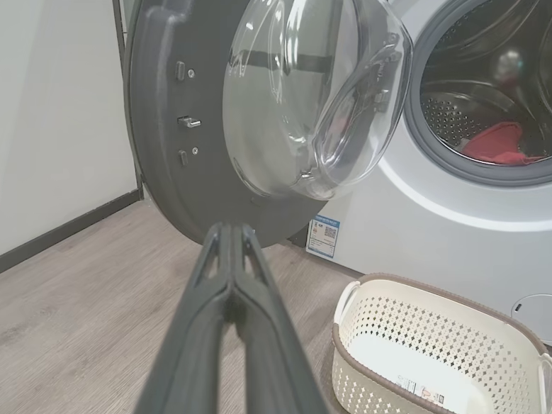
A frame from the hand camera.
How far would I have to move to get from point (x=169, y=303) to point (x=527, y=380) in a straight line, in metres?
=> 0.659 m
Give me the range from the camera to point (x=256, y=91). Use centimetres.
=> 35.4 cm
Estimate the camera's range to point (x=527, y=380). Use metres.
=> 0.551 m
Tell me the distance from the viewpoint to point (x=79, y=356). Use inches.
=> 25.5 in
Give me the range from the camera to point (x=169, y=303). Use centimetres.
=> 77.9 cm
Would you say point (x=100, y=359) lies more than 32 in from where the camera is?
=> nope
